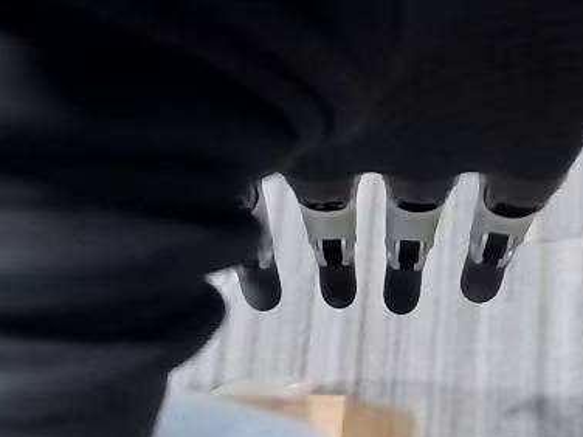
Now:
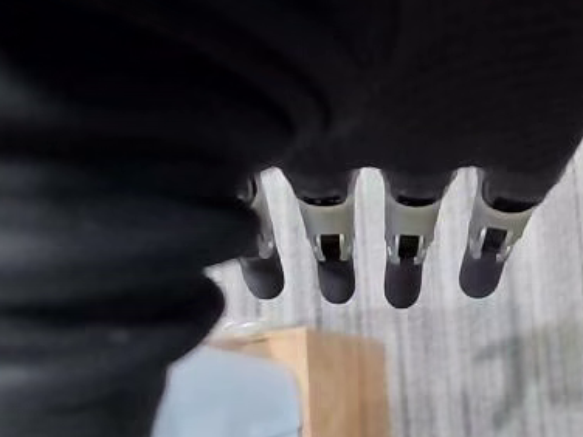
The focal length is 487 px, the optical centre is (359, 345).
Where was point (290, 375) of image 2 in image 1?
out of view
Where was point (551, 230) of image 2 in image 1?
out of view
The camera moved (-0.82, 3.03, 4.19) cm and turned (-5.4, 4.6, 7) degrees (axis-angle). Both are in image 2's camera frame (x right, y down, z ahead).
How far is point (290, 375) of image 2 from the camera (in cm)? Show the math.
Match in image 1: out of view, so can't triangulate
Depth by eye ~ 44.5 cm
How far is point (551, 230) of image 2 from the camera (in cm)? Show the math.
Match in image 1: out of view, so can't triangulate
Depth by eye ~ 61.8 cm
